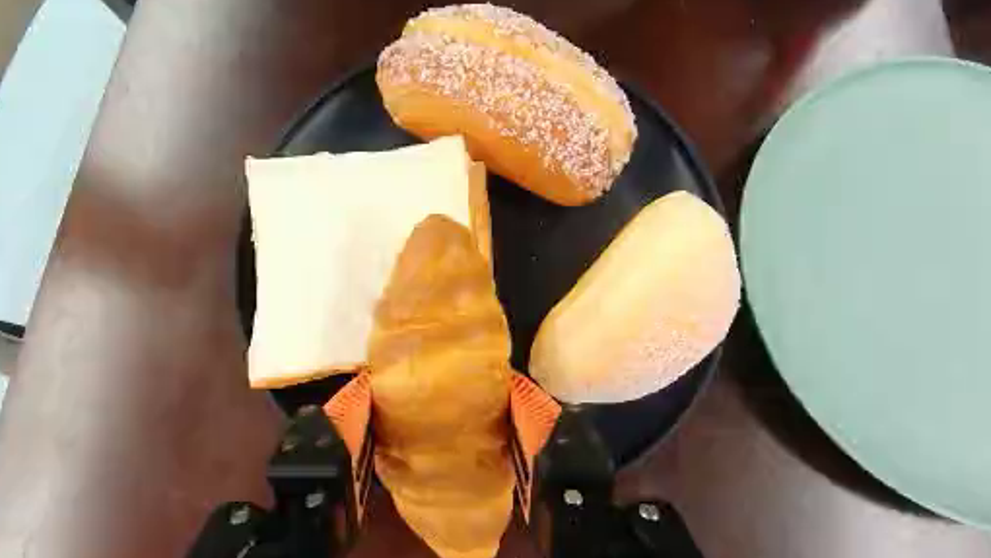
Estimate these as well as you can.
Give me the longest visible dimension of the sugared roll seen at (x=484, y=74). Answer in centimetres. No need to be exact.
13 cm
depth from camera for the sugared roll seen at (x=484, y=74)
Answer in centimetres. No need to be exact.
21 cm
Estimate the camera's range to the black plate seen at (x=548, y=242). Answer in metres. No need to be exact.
0.26 m
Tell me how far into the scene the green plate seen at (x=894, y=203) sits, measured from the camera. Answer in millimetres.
251 mm
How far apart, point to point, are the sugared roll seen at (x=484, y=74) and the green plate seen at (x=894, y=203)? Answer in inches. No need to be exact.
9 in
